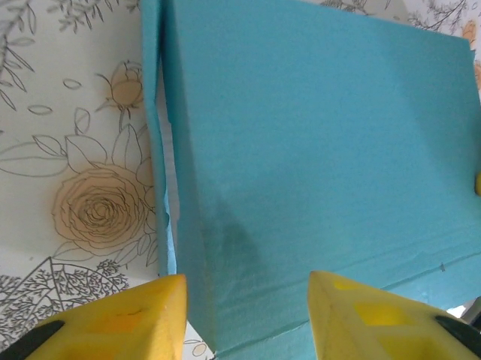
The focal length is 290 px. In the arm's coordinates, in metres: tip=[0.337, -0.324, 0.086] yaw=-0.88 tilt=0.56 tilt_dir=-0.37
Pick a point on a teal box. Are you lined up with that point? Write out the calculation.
Teal box: pixel (326, 124)
Going straight down, the gripper lands at: (238, 277)
Offset right in the picture ≈ 0.052 m
Offset up in the picture ≈ 0.052 m
Picture right, in the arm's axes = (cos(yaw), sin(yaw)) = (cos(-0.88), sin(-0.88)) = (0.637, -0.771)
Picture up, in the arm's axes = (-sin(yaw), cos(yaw)) = (0.771, 0.637)
Move = offset right × picture right + offset up × picture up = 0.052 × (0.637, -0.771) + 0.052 × (0.771, 0.637) = (0.073, -0.007) m
Target = tip + move = (0.337, -0.324) + (0.073, -0.007) = (0.410, -0.331) m
Distance to move = √(0.073² + (-0.007)²) = 0.073 m
Lined up (within 0.02 m)? 0.073 ≥ 0.02, so no
